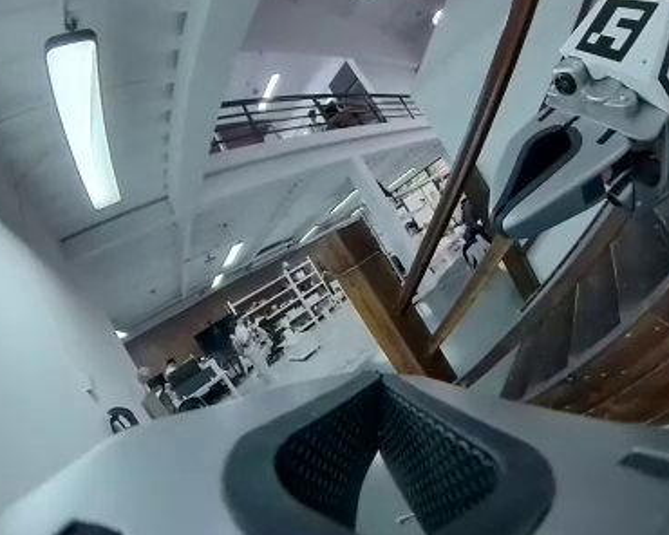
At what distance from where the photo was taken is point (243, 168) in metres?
2.96

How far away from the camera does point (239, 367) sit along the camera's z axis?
573.1 cm

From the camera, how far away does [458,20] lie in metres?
1.32

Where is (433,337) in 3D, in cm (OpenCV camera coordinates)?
(36.3, 26.7, 96.7)

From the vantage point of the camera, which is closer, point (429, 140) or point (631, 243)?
point (631, 243)

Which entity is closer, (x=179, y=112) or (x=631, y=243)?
(x=631, y=243)

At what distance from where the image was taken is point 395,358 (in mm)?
1107

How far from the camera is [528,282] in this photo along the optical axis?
1.88 meters

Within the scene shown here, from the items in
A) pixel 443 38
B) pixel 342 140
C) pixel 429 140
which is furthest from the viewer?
pixel 429 140

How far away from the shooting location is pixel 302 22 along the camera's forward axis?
374.1 centimetres

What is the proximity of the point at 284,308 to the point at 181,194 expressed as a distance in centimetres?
388.3

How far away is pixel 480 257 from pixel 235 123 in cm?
376.8

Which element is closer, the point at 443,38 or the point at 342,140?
the point at 443,38

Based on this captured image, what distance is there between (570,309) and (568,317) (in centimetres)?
5.0

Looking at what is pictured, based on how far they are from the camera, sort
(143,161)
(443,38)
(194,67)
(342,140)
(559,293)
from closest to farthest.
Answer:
1. (559,293)
2. (194,67)
3. (443,38)
4. (143,161)
5. (342,140)

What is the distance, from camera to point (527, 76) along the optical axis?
125.6cm

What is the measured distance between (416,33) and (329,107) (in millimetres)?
3557

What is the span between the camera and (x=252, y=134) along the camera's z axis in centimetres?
336.7

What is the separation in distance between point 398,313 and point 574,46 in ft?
3.19

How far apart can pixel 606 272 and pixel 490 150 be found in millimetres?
1253

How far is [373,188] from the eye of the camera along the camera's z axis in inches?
157.07

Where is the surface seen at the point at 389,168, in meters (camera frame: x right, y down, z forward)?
(1.092, -2.010, 5.216)

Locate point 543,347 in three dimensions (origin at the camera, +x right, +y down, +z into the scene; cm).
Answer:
(101.7, 42.7, 109.8)
